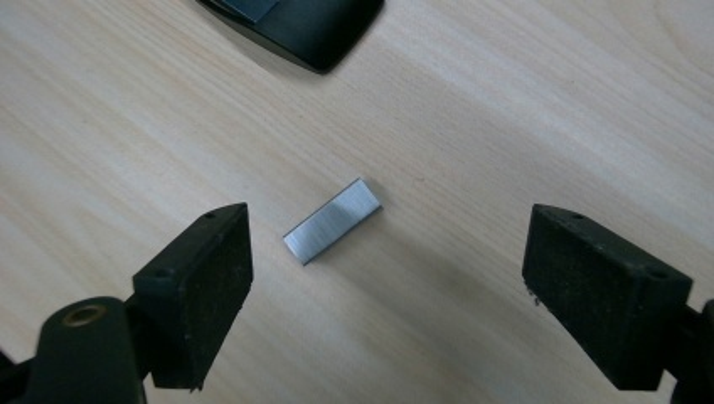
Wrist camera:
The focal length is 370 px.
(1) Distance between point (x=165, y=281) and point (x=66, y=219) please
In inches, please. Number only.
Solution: 5.0
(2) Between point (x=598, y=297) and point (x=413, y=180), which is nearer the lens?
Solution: point (x=598, y=297)
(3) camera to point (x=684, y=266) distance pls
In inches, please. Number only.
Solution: 4.7
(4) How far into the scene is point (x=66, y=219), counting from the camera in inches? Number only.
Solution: 5.9
